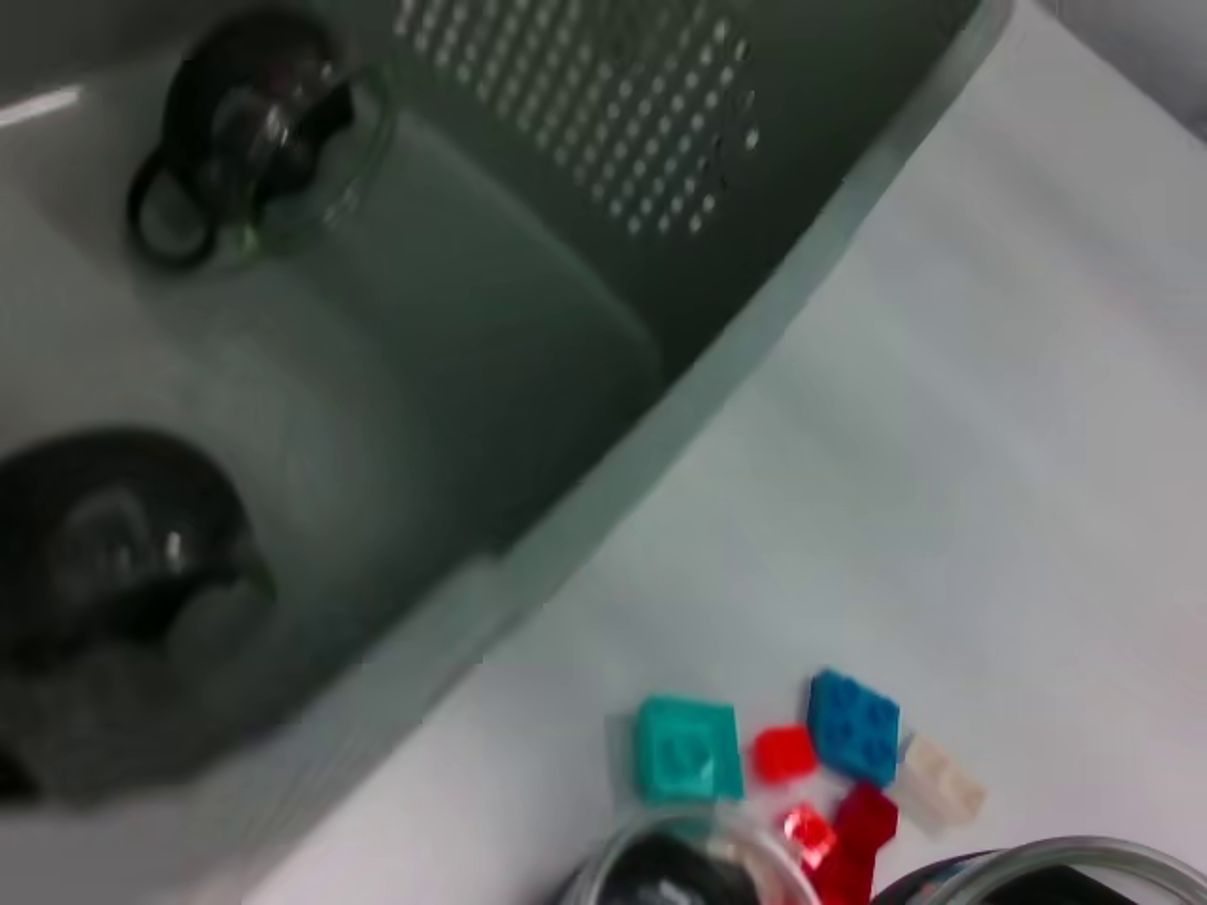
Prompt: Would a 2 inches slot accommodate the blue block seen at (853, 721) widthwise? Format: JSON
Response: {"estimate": true}

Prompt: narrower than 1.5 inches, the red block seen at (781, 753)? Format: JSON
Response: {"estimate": true}

